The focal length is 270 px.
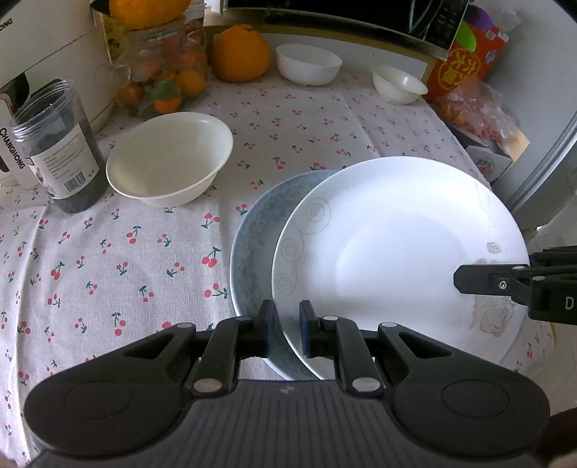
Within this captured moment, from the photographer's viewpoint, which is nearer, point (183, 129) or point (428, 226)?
point (428, 226)

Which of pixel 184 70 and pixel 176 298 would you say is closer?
pixel 176 298

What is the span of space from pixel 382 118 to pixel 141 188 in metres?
0.35

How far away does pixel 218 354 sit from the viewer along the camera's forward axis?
7.3cm

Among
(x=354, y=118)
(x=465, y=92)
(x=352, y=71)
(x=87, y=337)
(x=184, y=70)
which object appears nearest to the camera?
(x=87, y=337)

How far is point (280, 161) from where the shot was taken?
0.909ft

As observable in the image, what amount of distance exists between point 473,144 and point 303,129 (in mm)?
548

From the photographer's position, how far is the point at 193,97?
0.31m

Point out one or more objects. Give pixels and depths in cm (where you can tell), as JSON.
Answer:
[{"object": "big orange", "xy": [240, 53], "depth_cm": 31.3}, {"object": "cherry-print tablecloth", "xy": [152, 259], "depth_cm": 20.0}, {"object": "red packet", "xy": [465, 61], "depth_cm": 50.4}, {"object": "white plate", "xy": [396, 248], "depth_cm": 18.0}, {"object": "clear jar", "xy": [59, 147]}, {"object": "blue-grey plate", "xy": [257, 233], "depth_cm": 17.9}]

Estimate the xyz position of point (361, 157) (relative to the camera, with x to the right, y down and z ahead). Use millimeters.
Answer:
(91, -105, 302)

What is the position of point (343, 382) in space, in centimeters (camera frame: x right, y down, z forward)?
(1.5, 3.6, 6.1)

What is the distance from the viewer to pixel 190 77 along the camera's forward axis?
288 millimetres

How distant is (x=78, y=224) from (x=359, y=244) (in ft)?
0.84

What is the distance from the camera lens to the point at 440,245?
168mm

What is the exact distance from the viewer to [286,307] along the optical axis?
15.8 centimetres

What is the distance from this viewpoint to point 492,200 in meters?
0.14

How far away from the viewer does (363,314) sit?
0.17 metres
